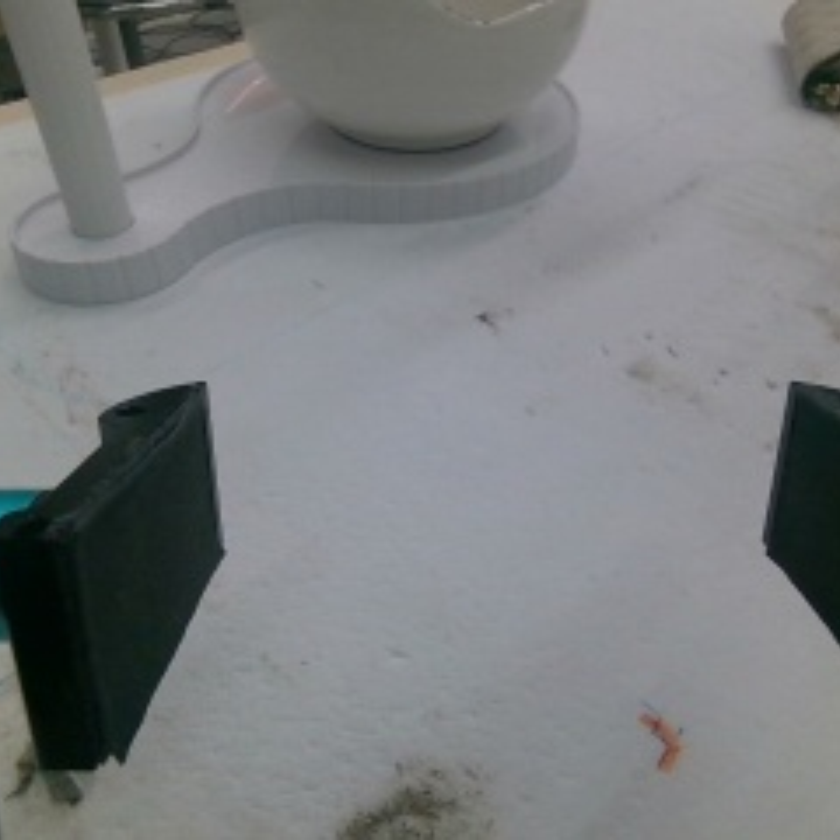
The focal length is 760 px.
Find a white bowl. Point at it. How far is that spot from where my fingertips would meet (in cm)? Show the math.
Where the fingertips would meet: pixel (492, 470), depth ≈ 11.4 cm
White bowl: pixel (414, 71), depth ≈ 25.7 cm
Forward = object depth - fingertip depth = 25.7 - 11.4 = 14.3 cm
Right of the fingertips ≈ -1.4 cm
Down from the fingertips ≈ -12.6 cm
Distance = √(forward² + right² + down²) = √(14.3² + (-1.4)² + (-12.6)²) = 19.1 cm
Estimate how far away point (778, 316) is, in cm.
25.4
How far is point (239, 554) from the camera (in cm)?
17.7
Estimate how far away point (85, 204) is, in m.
0.242
